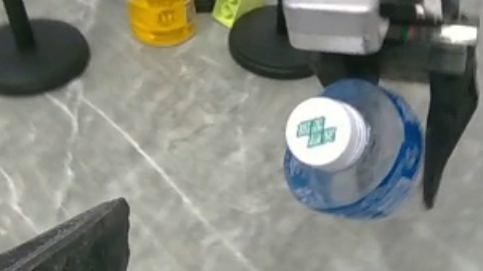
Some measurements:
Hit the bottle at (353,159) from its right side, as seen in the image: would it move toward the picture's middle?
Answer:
yes
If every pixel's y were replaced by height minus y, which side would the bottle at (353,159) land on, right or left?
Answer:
right
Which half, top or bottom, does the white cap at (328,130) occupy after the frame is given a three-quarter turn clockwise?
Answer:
top
